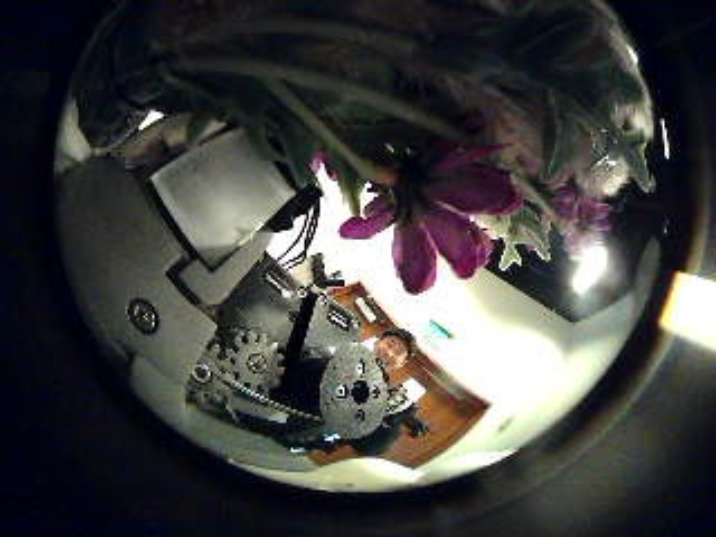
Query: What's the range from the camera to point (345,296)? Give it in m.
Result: 1.439
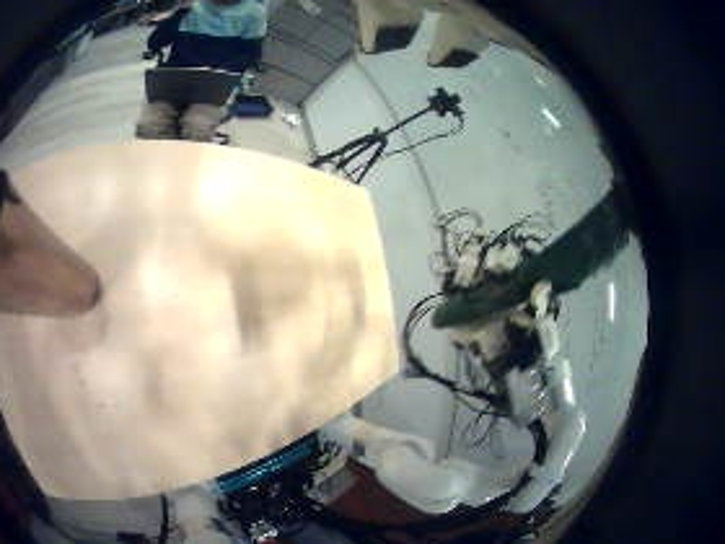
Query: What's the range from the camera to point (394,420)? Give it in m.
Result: 1.237
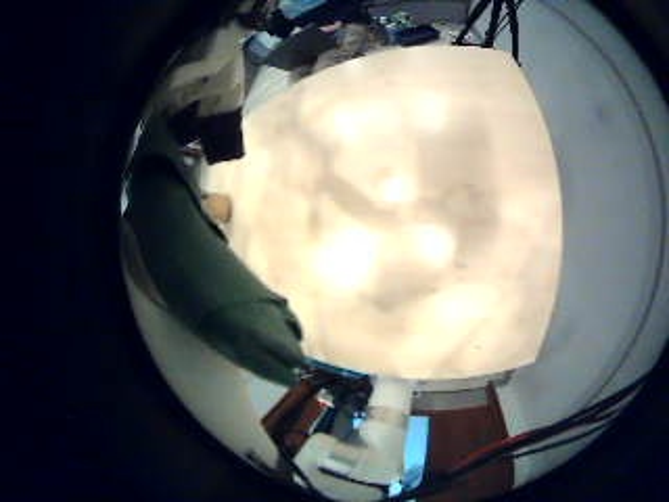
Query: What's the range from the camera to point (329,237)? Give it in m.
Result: 0.281
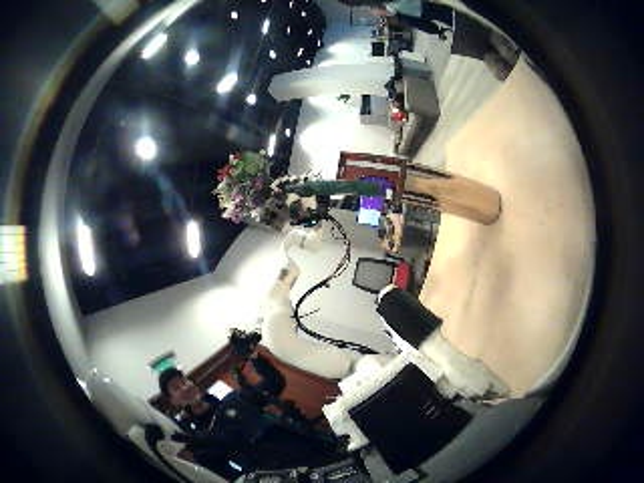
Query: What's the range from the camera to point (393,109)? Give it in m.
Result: 2.121
